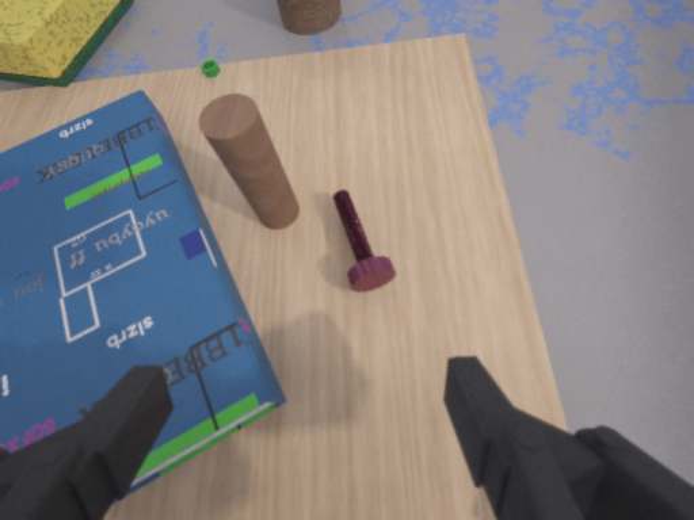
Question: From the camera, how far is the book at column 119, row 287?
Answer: approximately 14 cm

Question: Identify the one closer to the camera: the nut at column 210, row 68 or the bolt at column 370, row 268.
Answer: the bolt

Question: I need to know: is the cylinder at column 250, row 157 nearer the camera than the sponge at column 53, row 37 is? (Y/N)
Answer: Y

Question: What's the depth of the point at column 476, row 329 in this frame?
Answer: approximately 14 cm

